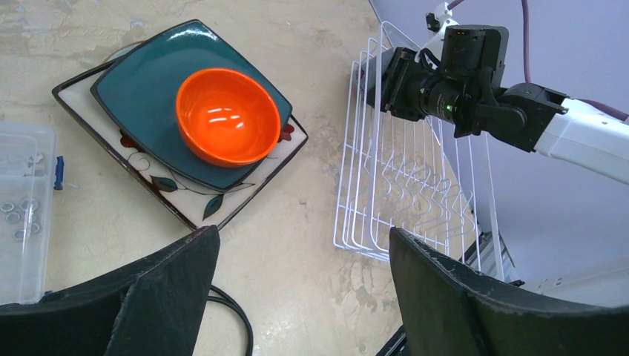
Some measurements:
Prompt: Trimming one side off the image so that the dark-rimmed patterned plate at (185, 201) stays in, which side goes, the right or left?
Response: right

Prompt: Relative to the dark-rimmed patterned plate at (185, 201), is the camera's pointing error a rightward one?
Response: yes

